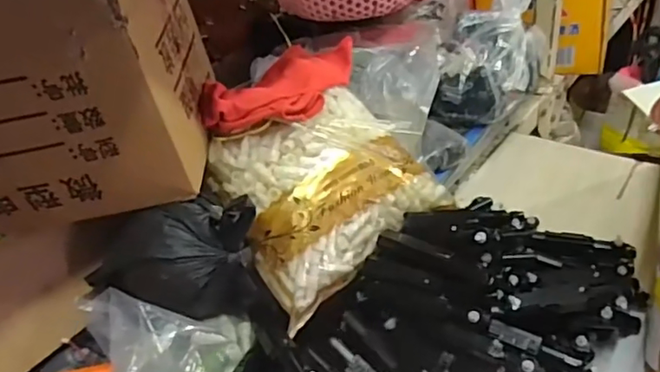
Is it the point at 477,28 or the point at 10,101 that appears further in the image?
the point at 477,28

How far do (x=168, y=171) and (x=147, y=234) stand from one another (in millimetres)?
68

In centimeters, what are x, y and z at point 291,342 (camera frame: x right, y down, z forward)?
(-3.4, 14.5, 52.4)

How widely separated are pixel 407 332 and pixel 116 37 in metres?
0.361

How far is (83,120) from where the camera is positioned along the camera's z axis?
0.475 m

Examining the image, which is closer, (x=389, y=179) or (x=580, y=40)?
(x=389, y=179)

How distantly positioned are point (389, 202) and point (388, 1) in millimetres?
369

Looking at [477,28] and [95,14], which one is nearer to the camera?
[95,14]

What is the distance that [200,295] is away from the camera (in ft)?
1.774

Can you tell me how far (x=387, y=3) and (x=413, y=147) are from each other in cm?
26.9

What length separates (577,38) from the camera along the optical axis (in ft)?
3.172

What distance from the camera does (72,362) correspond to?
54.4 cm

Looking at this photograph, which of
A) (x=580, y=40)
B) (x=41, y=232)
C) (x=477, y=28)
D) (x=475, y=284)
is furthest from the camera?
(x=580, y=40)

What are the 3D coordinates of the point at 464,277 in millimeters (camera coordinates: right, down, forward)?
(125, 83, 504)

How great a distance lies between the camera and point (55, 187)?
51.4cm

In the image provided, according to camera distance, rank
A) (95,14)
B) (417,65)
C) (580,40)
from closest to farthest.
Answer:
1. (95,14)
2. (417,65)
3. (580,40)

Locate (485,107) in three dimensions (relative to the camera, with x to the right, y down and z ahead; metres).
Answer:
(0.215, -0.109, 0.746)

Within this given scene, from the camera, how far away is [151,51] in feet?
1.566

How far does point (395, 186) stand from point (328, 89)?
0.141 metres

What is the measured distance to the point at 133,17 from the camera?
17.83 inches

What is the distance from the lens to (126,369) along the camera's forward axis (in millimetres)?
447

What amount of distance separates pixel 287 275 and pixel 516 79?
431mm

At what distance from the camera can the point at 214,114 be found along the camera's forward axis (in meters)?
0.573
